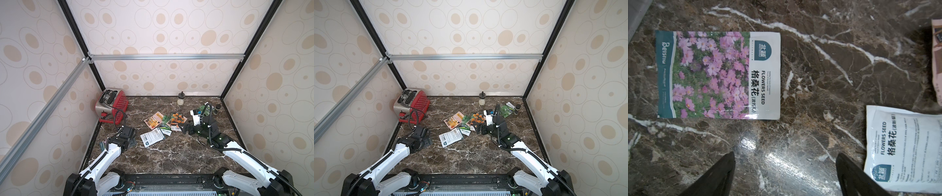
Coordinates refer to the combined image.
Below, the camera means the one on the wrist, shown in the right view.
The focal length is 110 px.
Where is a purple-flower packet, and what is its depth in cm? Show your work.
Location: (717, 75)
Edge pixels: (657, 74), (780, 75)
Size in the image = sqrt((780 - 657)^2 + (75 - 74)^2) = 123 px
Real size ≈ 17.5 cm
Distance from the camera = focal length * real size / size in the image = 110 * 17.5 / 123 = 15.7 cm
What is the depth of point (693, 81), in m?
0.16
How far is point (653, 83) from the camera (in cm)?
15.7
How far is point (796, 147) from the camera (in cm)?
15.6
